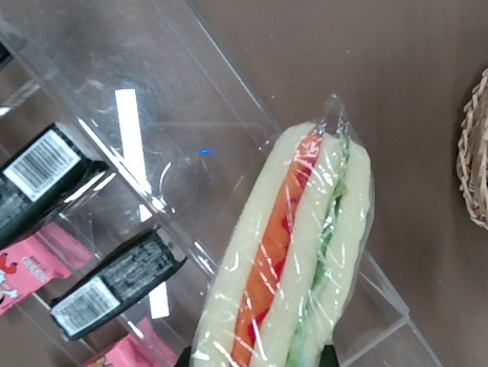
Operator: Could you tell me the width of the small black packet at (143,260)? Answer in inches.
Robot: approximately 1.1 inches
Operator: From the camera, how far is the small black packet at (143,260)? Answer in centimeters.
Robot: approximately 21.3 centimeters
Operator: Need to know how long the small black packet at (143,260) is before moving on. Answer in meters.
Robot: approximately 0.074 meters
